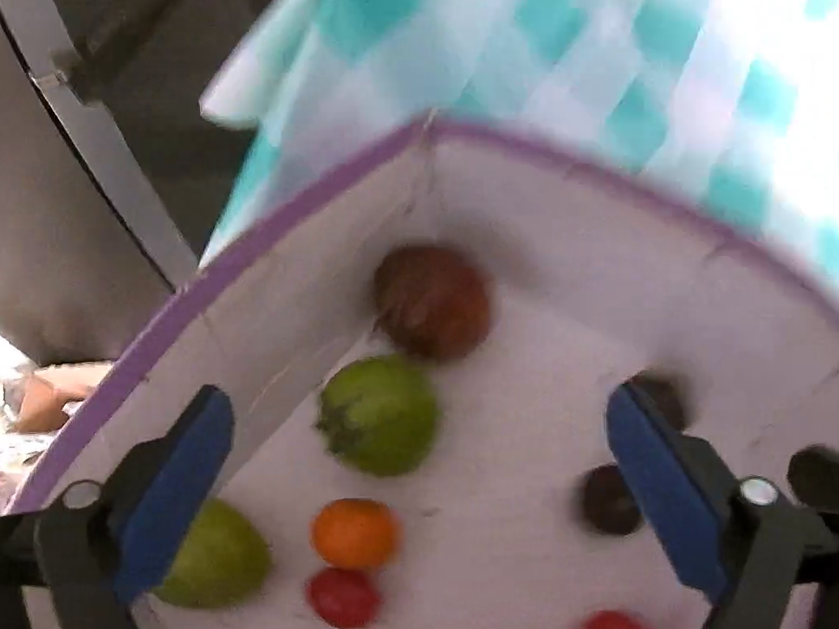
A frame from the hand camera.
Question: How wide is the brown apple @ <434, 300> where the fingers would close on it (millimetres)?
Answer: roughly 61 mm

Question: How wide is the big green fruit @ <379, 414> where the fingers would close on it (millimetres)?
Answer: roughly 56 mm

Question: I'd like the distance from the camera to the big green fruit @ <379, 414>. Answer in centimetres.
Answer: roughly 20.9 cm

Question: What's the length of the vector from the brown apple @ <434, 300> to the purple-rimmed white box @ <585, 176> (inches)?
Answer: roughly 3.7 in

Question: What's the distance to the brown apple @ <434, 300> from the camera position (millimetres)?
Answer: roughly 242 mm

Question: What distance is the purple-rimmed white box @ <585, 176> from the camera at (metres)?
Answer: roughly 0.219 m

